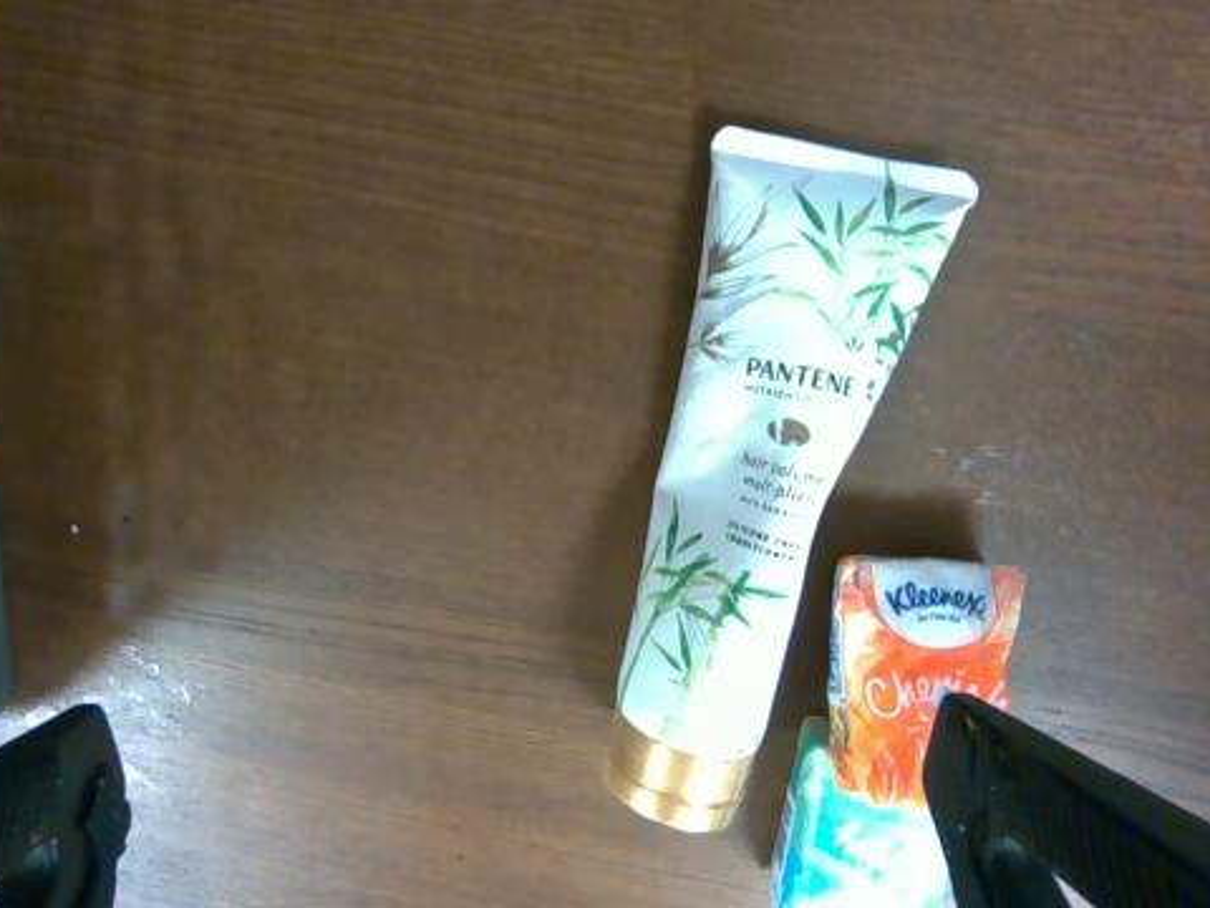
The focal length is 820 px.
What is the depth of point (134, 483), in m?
0.31
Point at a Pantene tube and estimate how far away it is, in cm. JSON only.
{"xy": [833, 223], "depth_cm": 23.4}
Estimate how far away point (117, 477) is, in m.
0.31
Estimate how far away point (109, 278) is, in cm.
28.8
